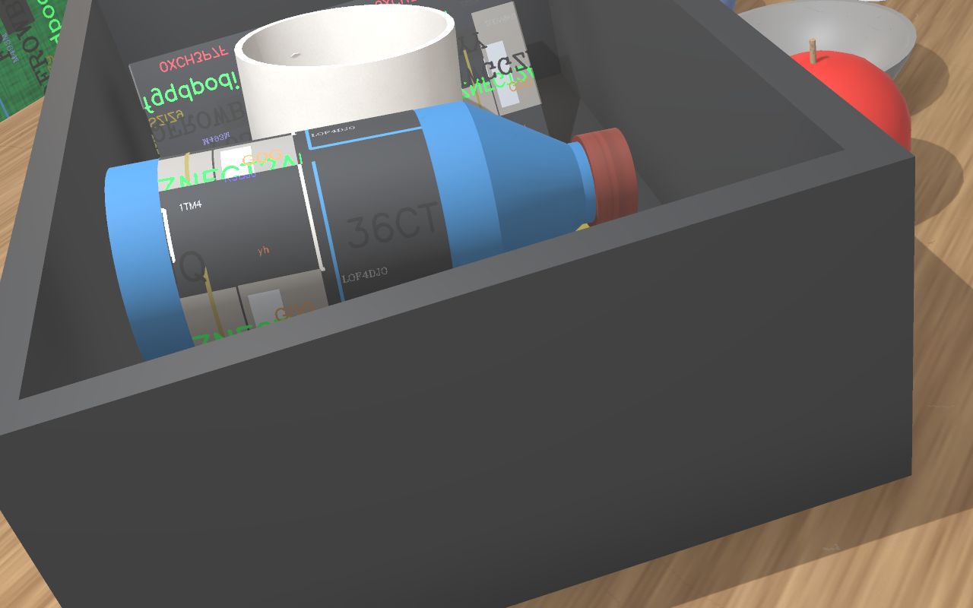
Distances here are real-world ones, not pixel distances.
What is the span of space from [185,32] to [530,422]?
37.8 cm

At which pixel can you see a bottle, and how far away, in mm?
(343, 215), 326 mm

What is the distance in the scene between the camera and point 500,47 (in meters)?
0.565

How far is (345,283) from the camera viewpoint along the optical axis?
13.00 inches

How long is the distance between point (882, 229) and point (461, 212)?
118 mm

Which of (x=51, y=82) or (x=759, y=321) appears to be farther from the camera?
(x=51, y=82)

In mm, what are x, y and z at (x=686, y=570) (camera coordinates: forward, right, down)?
(366, 64, 85)

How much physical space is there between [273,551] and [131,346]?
14.4 centimetres

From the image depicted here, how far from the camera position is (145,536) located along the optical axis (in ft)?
1.048

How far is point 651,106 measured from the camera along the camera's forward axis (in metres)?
0.503

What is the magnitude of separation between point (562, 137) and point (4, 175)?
0.365 m

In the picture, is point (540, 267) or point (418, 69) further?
point (418, 69)

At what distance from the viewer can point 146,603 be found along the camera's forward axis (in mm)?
333

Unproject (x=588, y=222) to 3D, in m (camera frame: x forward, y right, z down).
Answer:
(0.366, 0.032, -0.026)

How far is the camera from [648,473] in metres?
0.351

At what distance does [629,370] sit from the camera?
32.7 centimetres

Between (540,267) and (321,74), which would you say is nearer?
(540,267)

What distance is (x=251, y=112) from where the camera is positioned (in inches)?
18.34
